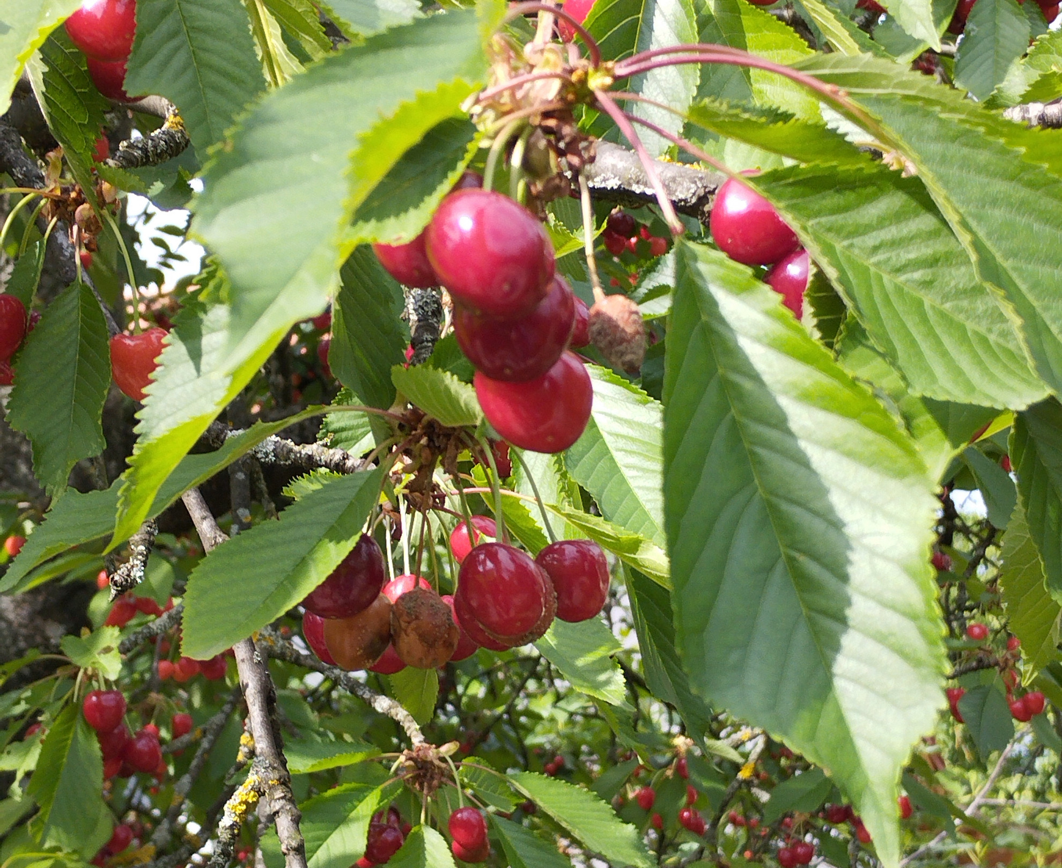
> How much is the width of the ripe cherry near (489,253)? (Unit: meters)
0.023 m.
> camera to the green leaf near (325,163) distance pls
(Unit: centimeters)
19.9 cm.
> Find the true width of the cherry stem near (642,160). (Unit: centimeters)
0.2 cm.
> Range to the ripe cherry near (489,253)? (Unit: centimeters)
21.0 cm.
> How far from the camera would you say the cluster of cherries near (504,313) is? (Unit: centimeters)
21.5 cm.
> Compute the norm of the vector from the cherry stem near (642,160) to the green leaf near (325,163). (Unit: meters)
0.075 m.
